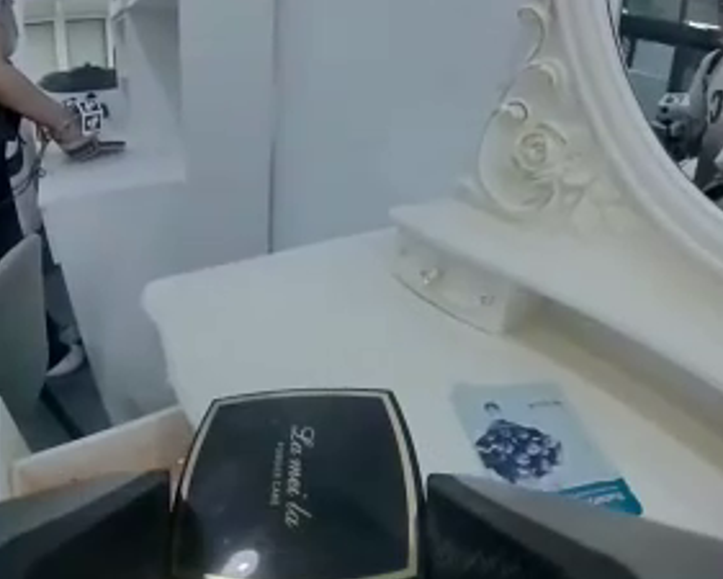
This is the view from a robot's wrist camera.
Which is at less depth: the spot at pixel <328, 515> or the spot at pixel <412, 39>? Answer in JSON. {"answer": "spot at pixel <328, 515>"}
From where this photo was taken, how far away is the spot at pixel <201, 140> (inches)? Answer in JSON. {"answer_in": 34.6}
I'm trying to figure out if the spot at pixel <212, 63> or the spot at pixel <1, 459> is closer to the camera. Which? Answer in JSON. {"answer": "spot at pixel <1, 459>"}
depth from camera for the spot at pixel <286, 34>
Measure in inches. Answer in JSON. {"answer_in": 33.0}
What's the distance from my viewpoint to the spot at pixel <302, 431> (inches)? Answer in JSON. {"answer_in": 3.9}
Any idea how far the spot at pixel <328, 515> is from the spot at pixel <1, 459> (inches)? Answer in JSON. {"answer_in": 14.0}
